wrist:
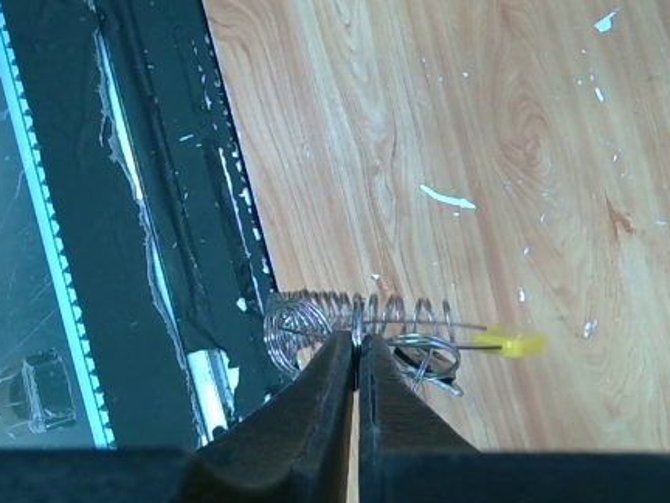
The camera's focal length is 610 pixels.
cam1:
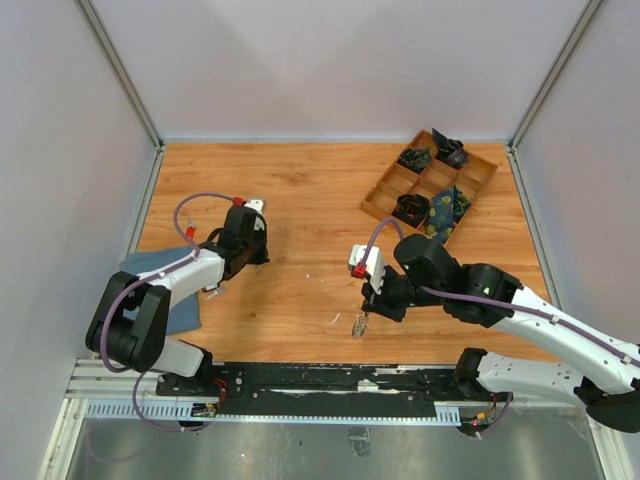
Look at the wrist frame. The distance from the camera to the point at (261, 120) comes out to 36.6 cm.
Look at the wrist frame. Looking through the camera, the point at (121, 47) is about 37.6 cm away.
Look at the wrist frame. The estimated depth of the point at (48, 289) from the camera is 37.7 cm.
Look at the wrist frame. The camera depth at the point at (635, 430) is 33.4 cm.
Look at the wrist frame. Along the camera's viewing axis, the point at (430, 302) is 35.0 cm out.
